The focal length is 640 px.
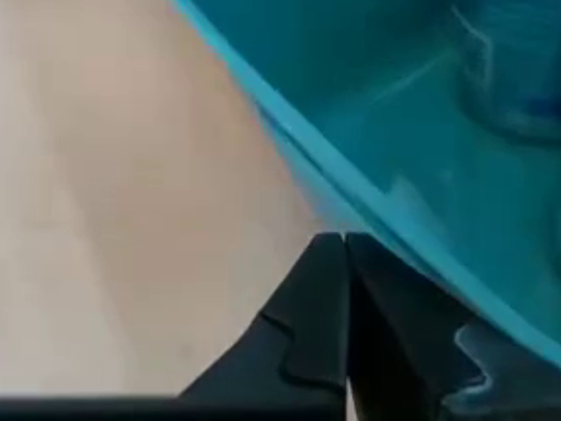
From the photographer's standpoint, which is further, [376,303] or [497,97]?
[497,97]

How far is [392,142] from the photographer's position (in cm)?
19.2

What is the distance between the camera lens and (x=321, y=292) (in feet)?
0.274

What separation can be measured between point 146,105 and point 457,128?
0.102 m

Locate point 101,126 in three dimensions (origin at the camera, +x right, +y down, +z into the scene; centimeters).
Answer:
(-6.0, -2.8, 21.3)

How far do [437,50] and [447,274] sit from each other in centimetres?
13.6

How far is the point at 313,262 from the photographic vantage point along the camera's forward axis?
0.309ft

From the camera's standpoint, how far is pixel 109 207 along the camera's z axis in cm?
19.5

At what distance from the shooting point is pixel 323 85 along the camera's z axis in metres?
0.192

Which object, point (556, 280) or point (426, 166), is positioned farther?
point (426, 166)

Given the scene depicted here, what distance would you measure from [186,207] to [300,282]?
0.354 feet

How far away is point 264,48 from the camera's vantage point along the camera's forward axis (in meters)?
0.169

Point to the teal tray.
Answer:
(341, 211)

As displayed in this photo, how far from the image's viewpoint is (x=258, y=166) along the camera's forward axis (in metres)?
0.192

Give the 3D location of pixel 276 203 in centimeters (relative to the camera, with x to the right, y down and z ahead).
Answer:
(-0.1, -0.2, 18.4)

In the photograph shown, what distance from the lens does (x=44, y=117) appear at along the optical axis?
221 mm

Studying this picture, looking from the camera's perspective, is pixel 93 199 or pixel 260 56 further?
pixel 93 199

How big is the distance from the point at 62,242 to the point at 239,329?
0.207ft
